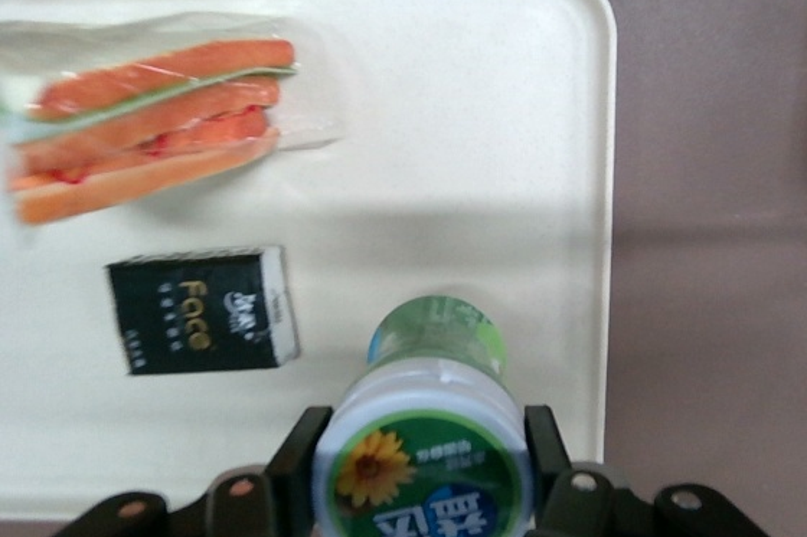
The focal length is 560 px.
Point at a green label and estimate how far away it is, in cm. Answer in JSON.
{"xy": [424, 488], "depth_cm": 13.0}
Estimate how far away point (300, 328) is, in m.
0.272
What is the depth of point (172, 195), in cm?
26.2
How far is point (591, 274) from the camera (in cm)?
25.8
